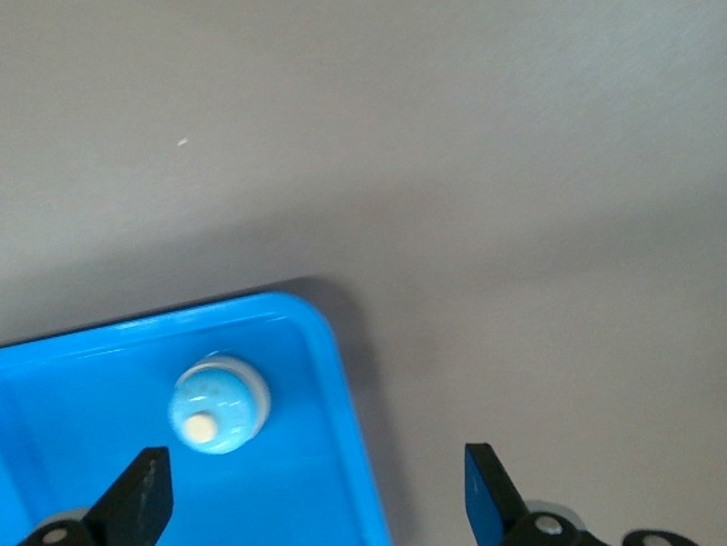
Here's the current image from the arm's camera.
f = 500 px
Depth reading at the point at (52, 434), in millimeters? Just the number. -> 382
Depth reading at the point at (76, 537), in millimeters? Just the number. -> 101
From this vantage point, how far off is the point at (226, 242), in millimeters? Just the number. -> 328
Report the point-to-point distance between the point at (76, 537) and the point at (226, 242). I need it in millimeters. Just the number. -> 241
How far away from the viewer does the point at (91, 52) sit, in millimeters? Just the number. -> 310
Check whether the distance from the camera to the point at (598, 451) exceeds 800 millimeters. -> nope
Along the viewing direction, how far away is the point at (36, 178), in millimeters? Just the number. -> 337
What is the depth value of the point at (169, 322), in millimeters? Just the number. -> 310
